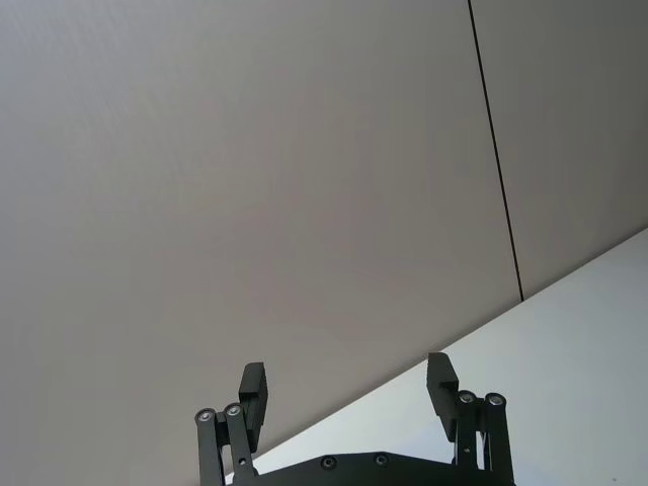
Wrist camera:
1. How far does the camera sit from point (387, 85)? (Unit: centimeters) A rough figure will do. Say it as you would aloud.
Forty-one centimetres.
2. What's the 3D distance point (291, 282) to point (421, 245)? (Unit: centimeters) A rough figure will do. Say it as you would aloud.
Sixteen centimetres.
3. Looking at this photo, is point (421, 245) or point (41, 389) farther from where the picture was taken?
Point (421, 245).
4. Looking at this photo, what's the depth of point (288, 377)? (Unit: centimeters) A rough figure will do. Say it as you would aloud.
Forty-one centimetres.
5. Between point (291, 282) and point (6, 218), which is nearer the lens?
Point (6, 218).
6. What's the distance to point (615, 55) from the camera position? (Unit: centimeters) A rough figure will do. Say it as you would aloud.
Fifty-four centimetres.
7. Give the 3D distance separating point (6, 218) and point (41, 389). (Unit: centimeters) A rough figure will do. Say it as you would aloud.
Fourteen centimetres.
